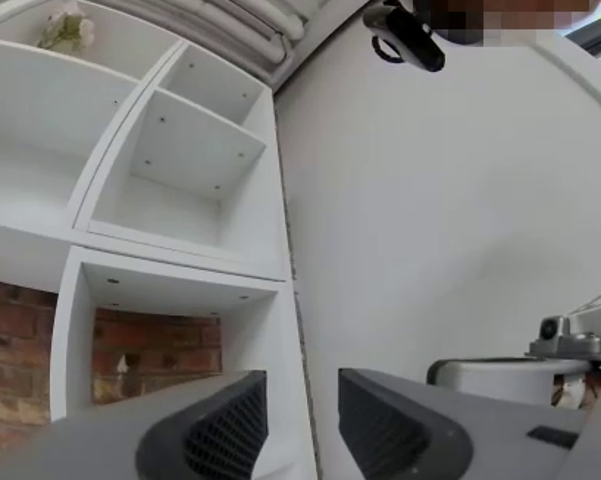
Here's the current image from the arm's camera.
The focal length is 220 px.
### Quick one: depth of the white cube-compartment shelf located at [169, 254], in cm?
23.8 cm.

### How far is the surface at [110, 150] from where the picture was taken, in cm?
23.4 cm.

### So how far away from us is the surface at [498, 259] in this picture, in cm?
40.1 cm.

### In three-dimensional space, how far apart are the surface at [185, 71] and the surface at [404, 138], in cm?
70.9 cm.

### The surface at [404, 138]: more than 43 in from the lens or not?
No.

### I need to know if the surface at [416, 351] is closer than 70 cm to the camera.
Yes.

